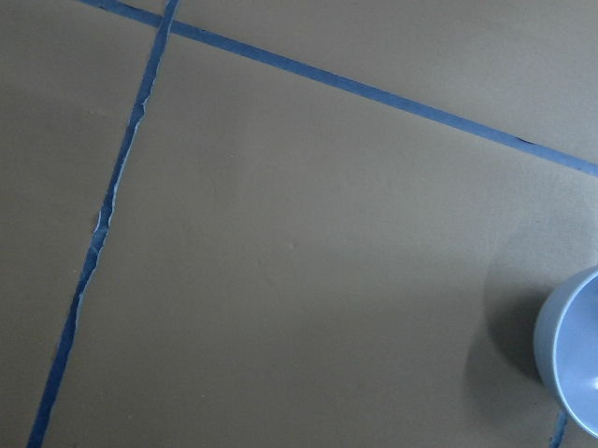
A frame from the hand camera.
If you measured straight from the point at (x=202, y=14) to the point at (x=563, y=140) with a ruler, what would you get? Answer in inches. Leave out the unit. 12.3
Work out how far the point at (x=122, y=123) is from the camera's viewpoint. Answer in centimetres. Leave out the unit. 32.7
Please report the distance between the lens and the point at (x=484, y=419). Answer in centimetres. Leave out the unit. 35.1
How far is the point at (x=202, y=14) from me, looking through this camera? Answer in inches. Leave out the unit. 13.2
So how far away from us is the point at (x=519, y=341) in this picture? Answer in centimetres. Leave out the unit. 35.6
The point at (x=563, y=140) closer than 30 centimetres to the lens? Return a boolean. False
